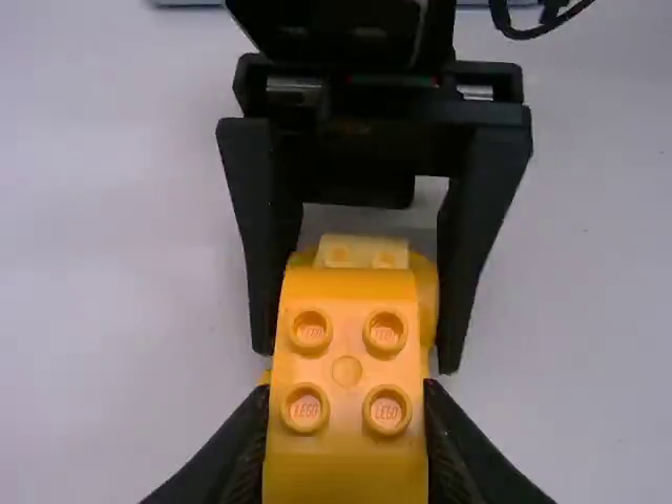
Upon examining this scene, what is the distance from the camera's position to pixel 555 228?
20.6 cm

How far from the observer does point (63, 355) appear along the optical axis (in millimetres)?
166

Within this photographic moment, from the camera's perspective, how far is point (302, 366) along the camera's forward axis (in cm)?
8.6

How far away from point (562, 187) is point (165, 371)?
0.217 m

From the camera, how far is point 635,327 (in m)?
0.172

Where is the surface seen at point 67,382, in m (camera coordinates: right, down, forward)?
(-0.109, 0.050, 0.159)

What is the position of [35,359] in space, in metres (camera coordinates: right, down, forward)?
(-0.126, 0.042, 0.165)

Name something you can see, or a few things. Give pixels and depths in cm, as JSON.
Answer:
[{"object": "rounded yellow block", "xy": [347, 357], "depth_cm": 8.7}]

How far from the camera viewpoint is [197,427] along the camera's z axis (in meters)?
0.148

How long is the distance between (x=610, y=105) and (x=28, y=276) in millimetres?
354

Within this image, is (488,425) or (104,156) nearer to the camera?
(488,425)

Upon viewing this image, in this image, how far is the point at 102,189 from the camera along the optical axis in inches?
8.89

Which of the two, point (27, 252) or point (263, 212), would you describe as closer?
point (263, 212)

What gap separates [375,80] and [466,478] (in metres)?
0.122

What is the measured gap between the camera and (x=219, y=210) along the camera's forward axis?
0.215 metres

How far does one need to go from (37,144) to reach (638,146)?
0.369 m

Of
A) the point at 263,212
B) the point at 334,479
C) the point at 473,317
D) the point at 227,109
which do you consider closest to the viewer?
the point at 334,479

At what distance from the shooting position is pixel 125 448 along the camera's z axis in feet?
0.473
